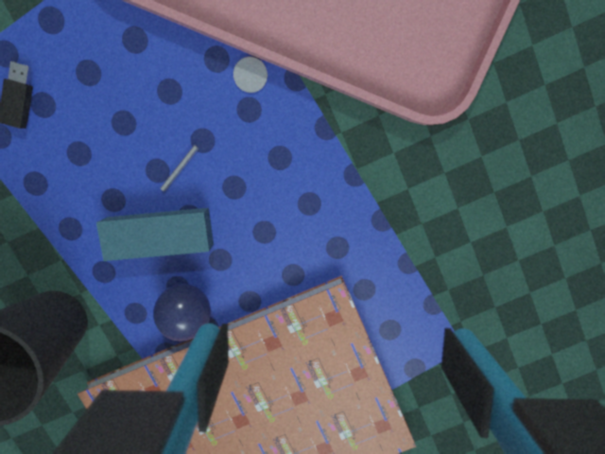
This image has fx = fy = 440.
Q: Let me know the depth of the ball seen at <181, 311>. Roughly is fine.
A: 30 centimeters
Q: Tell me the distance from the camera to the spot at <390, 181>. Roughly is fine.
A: 32 centimeters
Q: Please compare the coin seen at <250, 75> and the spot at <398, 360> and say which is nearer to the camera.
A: the coin seen at <250, 75>
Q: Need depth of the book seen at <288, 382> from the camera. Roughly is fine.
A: 34 centimeters
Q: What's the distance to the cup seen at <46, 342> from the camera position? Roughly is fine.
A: 28 centimeters
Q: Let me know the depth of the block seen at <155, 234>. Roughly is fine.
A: 31 centimeters
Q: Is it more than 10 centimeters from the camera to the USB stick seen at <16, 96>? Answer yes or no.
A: yes
